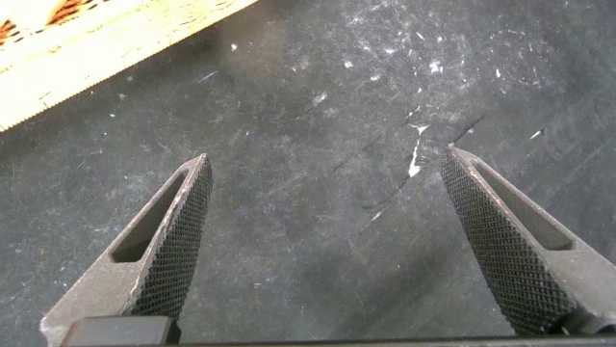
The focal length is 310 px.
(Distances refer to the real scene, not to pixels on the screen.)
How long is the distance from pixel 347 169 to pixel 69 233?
0.754 ft

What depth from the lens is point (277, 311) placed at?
25.9 centimetres

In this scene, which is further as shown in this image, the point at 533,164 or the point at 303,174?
the point at 533,164

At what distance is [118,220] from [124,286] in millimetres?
203

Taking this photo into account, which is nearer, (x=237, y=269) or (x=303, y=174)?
(x=237, y=269)

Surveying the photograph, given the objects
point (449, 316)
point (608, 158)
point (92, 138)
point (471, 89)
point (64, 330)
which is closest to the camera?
point (64, 330)

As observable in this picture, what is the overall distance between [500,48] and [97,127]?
0.404m

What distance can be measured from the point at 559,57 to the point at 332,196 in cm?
31.8

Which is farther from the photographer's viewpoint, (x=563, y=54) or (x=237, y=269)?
(x=563, y=54)

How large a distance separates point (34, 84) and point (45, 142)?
4.9 centimetres

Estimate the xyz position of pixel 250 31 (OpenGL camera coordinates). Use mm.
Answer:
(-46, 128, -281)

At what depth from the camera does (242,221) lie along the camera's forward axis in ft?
0.856

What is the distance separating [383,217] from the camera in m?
0.287

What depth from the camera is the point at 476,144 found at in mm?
316

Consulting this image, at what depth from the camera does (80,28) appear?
190 millimetres

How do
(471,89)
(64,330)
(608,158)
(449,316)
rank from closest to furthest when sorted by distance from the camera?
1. (64,330)
2. (449,316)
3. (471,89)
4. (608,158)

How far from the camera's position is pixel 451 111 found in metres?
0.316

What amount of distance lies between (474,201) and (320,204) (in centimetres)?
18.3

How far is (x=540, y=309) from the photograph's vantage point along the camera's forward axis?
2.84 inches

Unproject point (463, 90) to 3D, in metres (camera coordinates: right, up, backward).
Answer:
(0.168, 0.085, -0.321)

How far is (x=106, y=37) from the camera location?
0.697ft

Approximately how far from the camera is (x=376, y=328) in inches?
10.82

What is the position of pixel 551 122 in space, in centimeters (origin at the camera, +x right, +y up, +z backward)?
(27.5, 5.4, -33.9)
